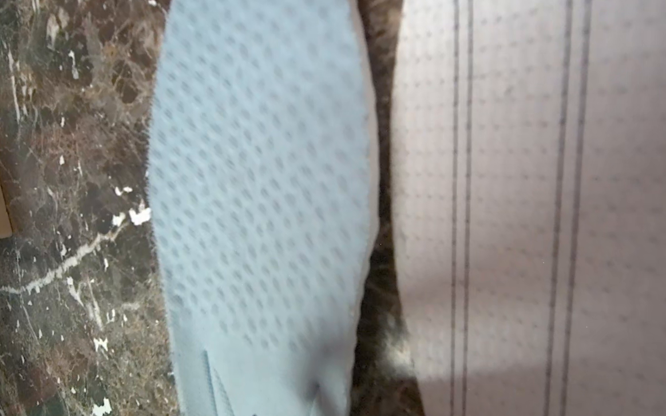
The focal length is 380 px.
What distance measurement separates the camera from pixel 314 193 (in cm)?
9.4

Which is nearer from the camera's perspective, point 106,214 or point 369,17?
point 369,17

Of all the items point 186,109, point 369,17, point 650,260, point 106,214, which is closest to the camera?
point 650,260

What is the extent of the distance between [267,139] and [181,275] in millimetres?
55

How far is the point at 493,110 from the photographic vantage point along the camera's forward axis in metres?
0.074

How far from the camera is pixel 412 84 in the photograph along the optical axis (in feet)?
0.270

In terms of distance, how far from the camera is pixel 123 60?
0.147 meters

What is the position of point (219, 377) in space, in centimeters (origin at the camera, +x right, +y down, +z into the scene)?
(-3.8, 5.3, 12.5)

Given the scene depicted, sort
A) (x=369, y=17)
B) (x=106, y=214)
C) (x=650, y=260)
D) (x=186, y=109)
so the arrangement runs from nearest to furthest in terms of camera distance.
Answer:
(x=650, y=260) → (x=369, y=17) → (x=186, y=109) → (x=106, y=214)

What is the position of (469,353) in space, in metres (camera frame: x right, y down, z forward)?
(0.029, 0.029, 0.084)

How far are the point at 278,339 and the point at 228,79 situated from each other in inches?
2.75

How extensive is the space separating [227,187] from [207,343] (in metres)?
0.050

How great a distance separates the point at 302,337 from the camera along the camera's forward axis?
102 millimetres

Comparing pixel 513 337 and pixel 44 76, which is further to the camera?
pixel 44 76

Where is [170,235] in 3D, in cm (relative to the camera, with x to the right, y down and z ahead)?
(-5.4, 0.9, 12.5)

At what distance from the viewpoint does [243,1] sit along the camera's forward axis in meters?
0.100

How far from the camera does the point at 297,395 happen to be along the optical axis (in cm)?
10.6

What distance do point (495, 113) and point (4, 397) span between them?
1.671 feet

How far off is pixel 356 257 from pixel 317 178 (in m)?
0.020

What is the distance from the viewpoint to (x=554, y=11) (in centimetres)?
6.7

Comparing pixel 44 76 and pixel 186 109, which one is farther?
pixel 44 76

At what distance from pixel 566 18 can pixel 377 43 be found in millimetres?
36

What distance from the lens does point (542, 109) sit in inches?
2.75
